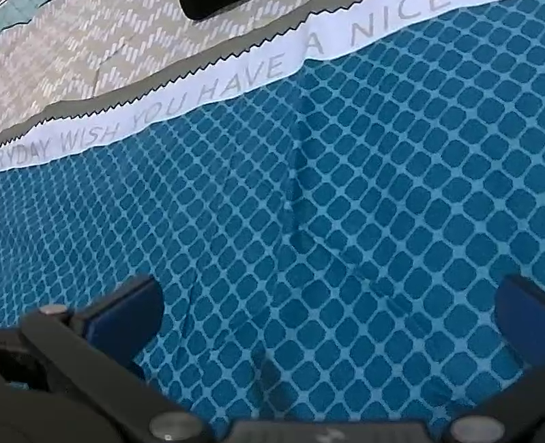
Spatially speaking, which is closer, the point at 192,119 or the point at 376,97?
the point at 376,97

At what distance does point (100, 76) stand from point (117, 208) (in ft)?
0.478

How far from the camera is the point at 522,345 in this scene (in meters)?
0.107

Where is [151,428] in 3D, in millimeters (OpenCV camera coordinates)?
(-16, 27, 61)

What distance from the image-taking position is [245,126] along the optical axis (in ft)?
0.813

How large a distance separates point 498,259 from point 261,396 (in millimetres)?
93

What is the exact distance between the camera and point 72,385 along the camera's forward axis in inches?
2.78

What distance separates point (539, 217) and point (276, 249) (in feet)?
0.323

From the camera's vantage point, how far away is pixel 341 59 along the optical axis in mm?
227

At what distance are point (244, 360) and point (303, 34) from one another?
0.166 metres

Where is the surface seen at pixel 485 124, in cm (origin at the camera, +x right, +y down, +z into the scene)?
(7.4, -3.3, 16.3)

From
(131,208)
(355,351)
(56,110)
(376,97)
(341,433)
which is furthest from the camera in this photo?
(56,110)

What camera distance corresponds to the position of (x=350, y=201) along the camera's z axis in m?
0.189

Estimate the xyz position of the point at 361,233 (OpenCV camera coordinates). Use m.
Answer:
(0.031, 0.004, 0.180)

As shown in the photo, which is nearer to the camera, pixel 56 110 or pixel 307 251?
pixel 307 251

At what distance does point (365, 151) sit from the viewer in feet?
0.639

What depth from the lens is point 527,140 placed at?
0.153 m

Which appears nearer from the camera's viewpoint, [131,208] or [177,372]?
[177,372]

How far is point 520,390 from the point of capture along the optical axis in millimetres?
63

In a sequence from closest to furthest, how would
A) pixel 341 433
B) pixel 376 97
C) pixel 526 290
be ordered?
pixel 341 433 → pixel 526 290 → pixel 376 97

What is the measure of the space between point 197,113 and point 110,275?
0.099m

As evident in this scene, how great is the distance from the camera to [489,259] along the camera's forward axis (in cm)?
14.8

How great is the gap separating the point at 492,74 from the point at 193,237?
0.476 ft
